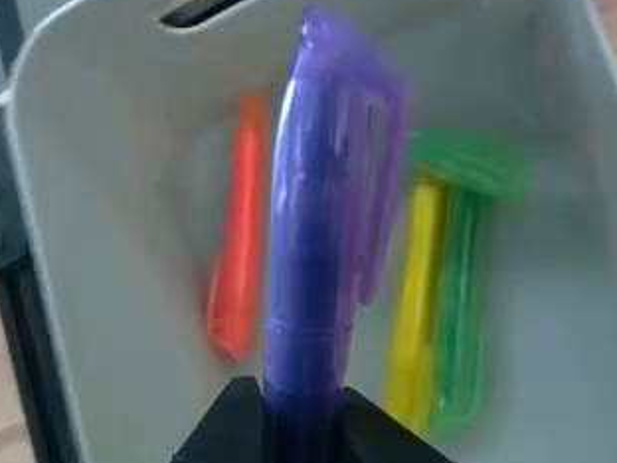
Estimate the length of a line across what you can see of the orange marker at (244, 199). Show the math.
Real size ≈ 8.6 cm
Edge pixels: (225, 355), (258, 94)
Size in pixels = √((258 - 225)² + (355 - 94)²) = 263 px
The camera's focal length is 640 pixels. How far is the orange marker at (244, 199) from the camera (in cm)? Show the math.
Depth = focal length × real size / size in pixels = 640 × 8.6 / 263 = 20.9 cm
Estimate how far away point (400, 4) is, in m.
0.184
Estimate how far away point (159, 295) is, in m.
0.195
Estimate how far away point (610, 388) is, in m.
0.175
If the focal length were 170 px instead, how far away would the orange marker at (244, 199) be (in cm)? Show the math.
Depth = focal length × real size / size in pixels = 170 × 8.6 / 263 = 5.6 cm
